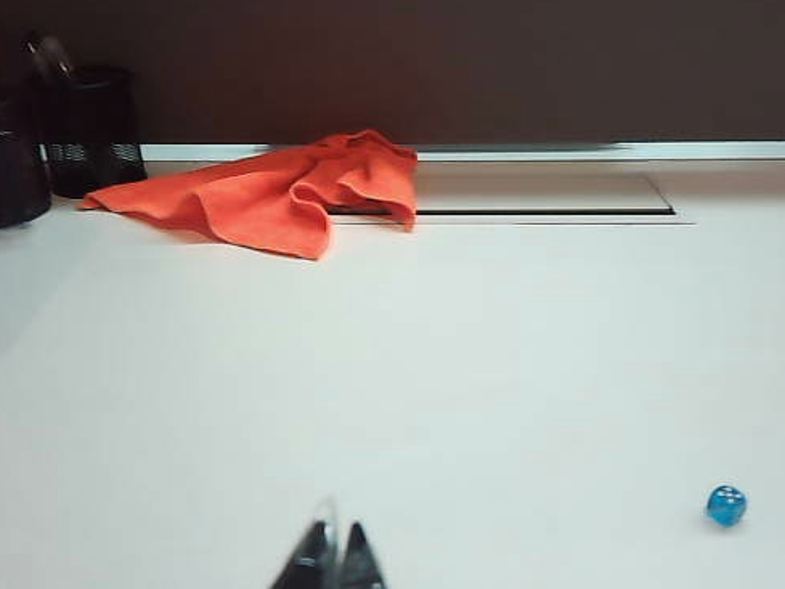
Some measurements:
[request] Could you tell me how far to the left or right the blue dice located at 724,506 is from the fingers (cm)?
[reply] Around 14cm right.
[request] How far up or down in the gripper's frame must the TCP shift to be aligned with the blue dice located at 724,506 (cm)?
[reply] The gripper should go 16cm down.
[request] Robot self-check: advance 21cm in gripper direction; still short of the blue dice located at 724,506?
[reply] No
